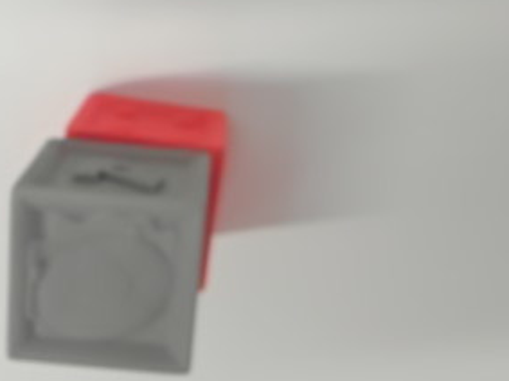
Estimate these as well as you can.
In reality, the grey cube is 0.05m wide.
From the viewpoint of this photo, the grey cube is 0.26m away.
